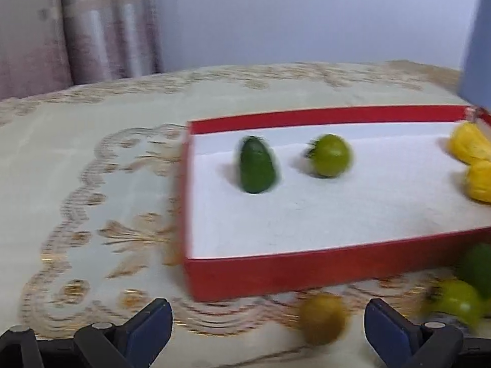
If things can only be pushed rightward in the camera's view, which of the small yellow fruit at column 323, row 316 or the green chunk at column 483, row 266 should be pushed to widen the gap between them?
A: the green chunk B: the small yellow fruit
Answer: A
Would a gripper entering from the left border of the photo reach the green chunk sooner than one entering from the right border?
A: no B: yes
Answer: A
